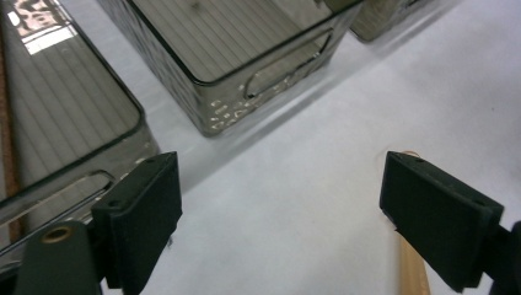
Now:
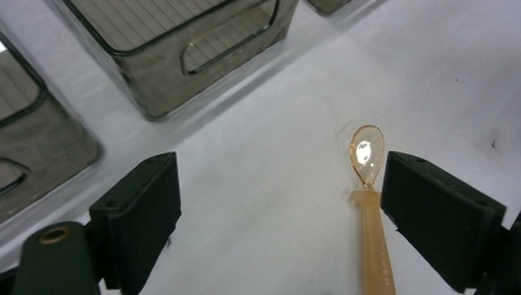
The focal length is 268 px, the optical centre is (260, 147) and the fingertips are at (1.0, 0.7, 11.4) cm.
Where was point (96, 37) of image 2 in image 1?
[182, 68]
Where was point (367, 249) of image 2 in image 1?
[406, 269]
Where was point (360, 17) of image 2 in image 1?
[399, 45]
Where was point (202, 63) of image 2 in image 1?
[260, 88]
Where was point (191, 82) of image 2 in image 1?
[247, 104]
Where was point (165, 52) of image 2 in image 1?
[237, 81]
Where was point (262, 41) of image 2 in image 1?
[309, 67]
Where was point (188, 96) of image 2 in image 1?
[241, 115]
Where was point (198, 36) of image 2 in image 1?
[263, 67]
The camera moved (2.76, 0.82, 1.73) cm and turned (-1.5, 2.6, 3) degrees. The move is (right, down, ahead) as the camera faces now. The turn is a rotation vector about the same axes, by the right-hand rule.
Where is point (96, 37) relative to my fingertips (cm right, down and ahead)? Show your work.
In image 1: (182, 68)
Lens distortion: small
With the camera's turn undone = (182, 68) rotated by (1.5, -2.6, -3) degrees = (164, 64)
Parallax in x = 164 - 96 = 68 px
Pixels from centre = 164 - 260 = -96 px
Depth = (focal length * move right - pixels from centre * move ahead) / parallax = (268 * 2.76 - (-96) * 1.73) / 68 = (739.68 - (-166.08)) / 68 = 905.76 / 68 = 13.3 cm
Right of the camera ≈ -8.3 cm
Down from the camera ≈ -5.5 cm
Offset = (right, down, depth) - fingertips = (-8.3, -5.5, 13.3) - (1.0, 0.7, 11.4) = (-9.3, -6.2, 1.9) cm
Between the fingers? no
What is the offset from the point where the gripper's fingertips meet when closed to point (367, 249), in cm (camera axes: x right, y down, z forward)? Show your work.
In image 1: (406, 269)
Lens distortion: small
With the camera's turn undone = (406, 269) rotated by (1.5, -2.6, -3) degrees = (395, 251)
Parallax in x = 395 - 367 = 28 px
Pixels from centre = 395 - 260 = 135 px
Depth = (focal length * move right - pixels from centre * move ahead) / parallax = (268 * 2.76 - 135 * 1.73) / 28 = (739.68 - 233.55) / 28 = 506.13 / 28 = 18.1 cm
Right of the camera = (x - centre x) * depth / focal length = (367 - 260) * 18.1 / 268 = 7.2 cm
Down from the camera = (y - centre y) * depth / focal length = (249 - 147) * 18.1 / 268 = 6.9 cm
Offset = (right, down, depth) - fingertips = (7.2, 6.9, 18.1) - (1.0, 0.7, 11.4) = (6.2, 6.2, 6.7) cm
Between the fingers? no
